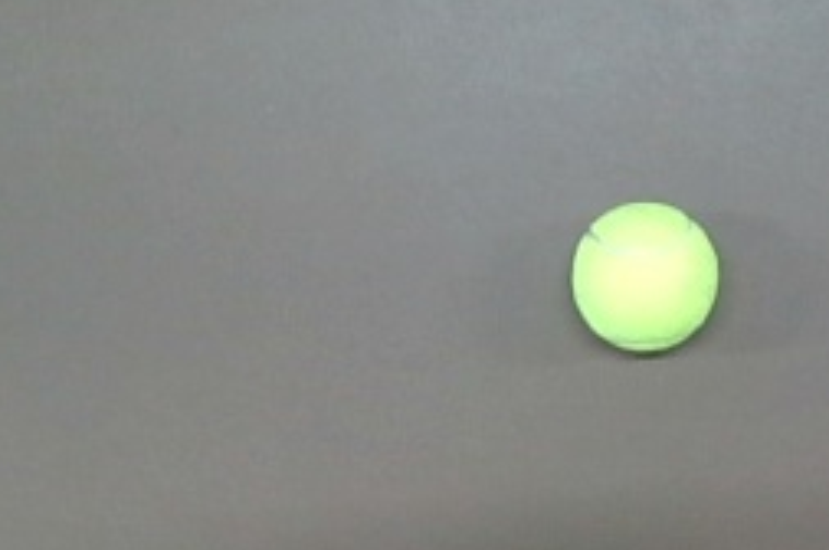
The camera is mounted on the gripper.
the tennis ball at (647, 276) width (m):
0.066
the tennis ball at (647, 276) observed depth (m):
0.558
